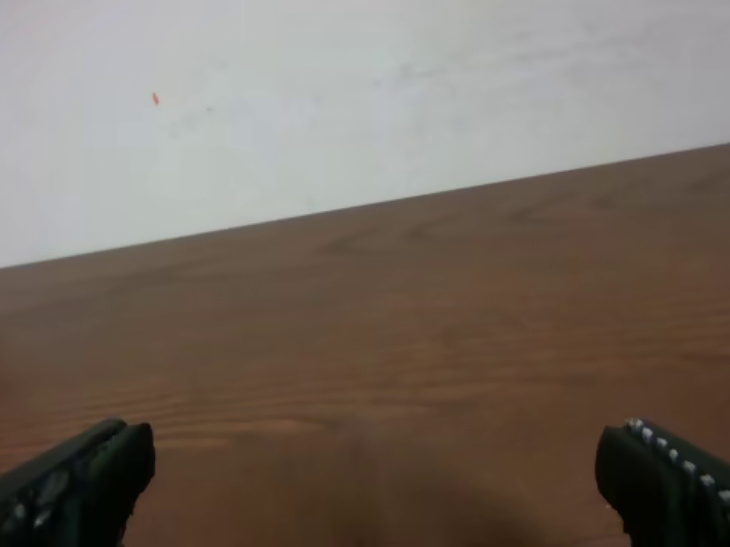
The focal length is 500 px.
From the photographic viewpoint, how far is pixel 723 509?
0.211 ft

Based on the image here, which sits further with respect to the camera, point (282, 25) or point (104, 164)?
point (104, 164)

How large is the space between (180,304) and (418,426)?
11.24 inches

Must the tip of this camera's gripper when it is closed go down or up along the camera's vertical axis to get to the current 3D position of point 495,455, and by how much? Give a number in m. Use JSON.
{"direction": "down", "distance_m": 0.071}

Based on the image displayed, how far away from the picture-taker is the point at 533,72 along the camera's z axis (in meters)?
0.550

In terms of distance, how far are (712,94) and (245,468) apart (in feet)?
2.120

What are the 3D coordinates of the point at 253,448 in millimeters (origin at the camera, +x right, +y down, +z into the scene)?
(-71, 112, 317)

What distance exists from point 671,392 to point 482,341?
4.92 inches

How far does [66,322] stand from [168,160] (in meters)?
0.213

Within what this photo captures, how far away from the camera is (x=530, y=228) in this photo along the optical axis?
498 mm

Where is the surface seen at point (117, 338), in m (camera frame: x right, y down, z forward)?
(-0.225, 0.059, 0.454)

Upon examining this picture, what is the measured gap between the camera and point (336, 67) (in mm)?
540

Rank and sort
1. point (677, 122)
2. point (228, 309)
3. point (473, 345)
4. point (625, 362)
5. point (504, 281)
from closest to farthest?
1. point (625, 362)
2. point (473, 345)
3. point (504, 281)
4. point (228, 309)
5. point (677, 122)

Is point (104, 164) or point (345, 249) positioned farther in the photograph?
point (104, 164)

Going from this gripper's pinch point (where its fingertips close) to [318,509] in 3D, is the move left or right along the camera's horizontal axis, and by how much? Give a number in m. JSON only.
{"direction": "left", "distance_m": 0.027}

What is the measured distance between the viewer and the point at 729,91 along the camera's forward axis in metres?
0.570

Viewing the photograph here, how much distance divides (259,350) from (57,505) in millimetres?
336

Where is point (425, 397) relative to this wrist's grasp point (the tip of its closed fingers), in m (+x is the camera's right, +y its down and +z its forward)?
(0.039, 0.049, 0.234)

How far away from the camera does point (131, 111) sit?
0.555 metres

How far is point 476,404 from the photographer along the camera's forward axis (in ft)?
1.035

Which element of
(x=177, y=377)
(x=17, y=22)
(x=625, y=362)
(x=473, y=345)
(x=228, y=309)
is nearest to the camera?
(x=625, y=362)

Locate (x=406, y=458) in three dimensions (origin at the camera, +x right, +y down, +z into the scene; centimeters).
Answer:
(2.5, 10.9, 29.1)

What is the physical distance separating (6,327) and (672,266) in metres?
0.632

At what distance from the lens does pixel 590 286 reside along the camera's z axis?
15.81 inches

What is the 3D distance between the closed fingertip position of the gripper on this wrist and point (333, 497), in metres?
0.204

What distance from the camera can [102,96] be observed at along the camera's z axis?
0.546m

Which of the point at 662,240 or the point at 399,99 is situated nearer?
the point at 662,240
